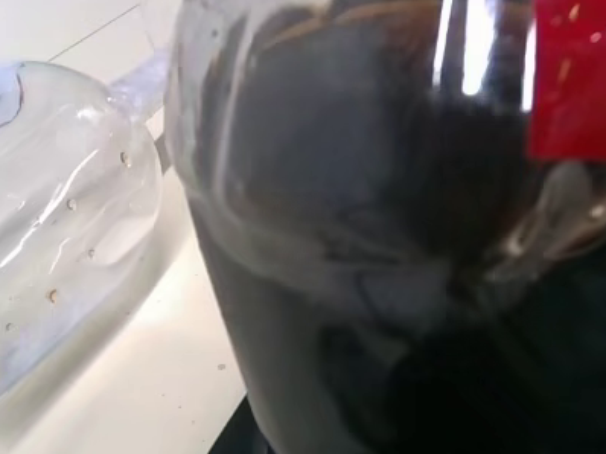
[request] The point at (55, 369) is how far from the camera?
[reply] 167 mm.
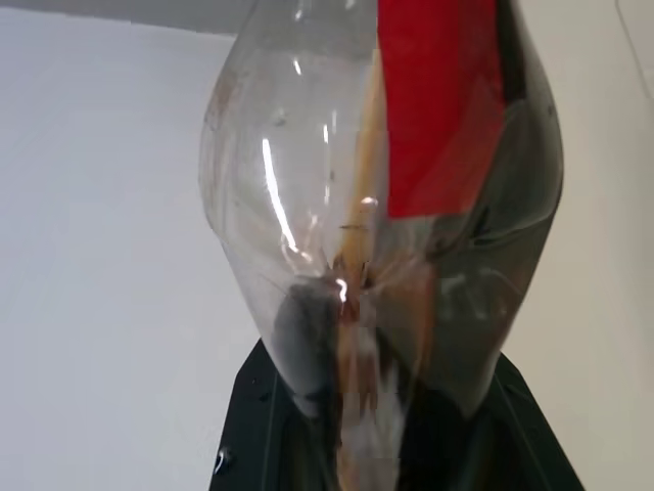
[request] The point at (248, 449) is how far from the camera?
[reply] 57 mm.
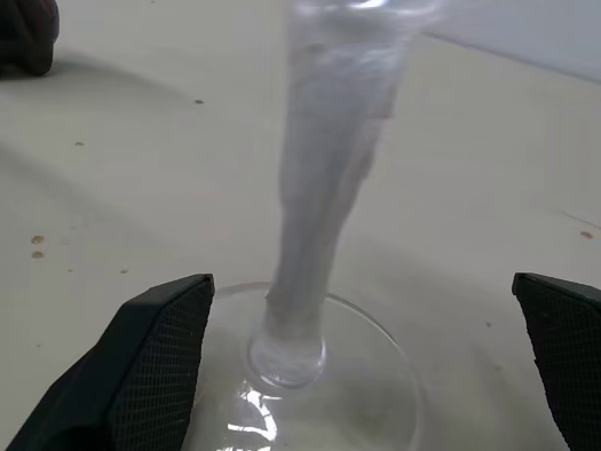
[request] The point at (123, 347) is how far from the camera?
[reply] 66 mm.
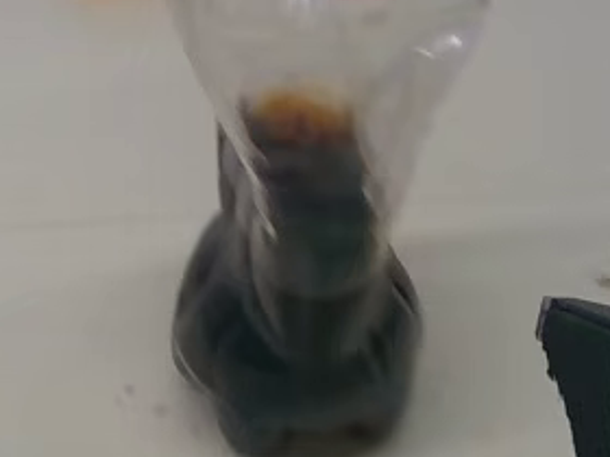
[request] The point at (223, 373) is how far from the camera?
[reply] 184 mm.
